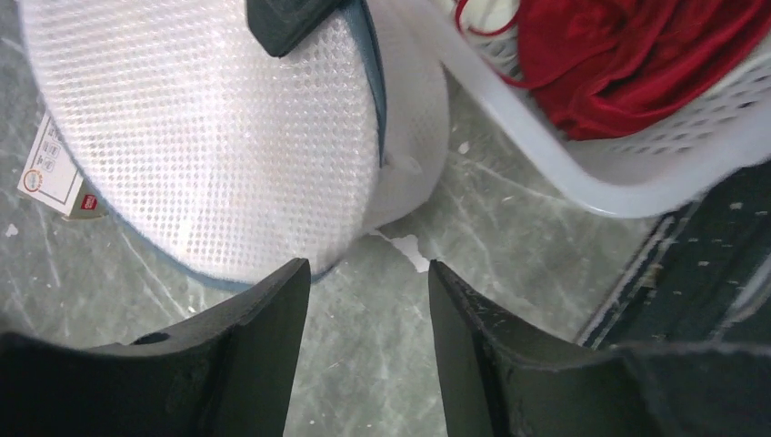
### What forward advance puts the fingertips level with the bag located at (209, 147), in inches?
About 1.7 in.

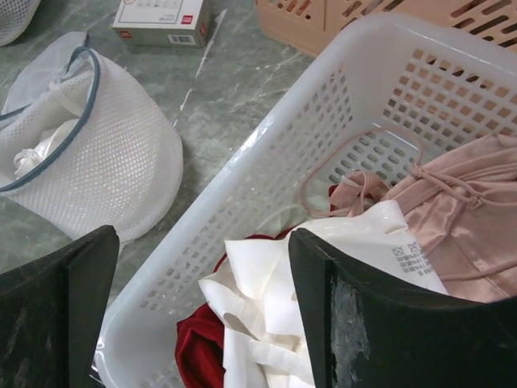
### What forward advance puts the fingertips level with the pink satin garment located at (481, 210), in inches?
About 3.2 in.

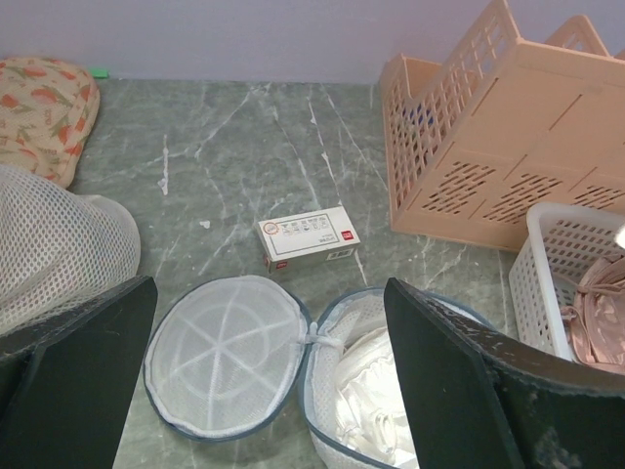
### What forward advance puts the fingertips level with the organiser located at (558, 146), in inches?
About 10.0 in.

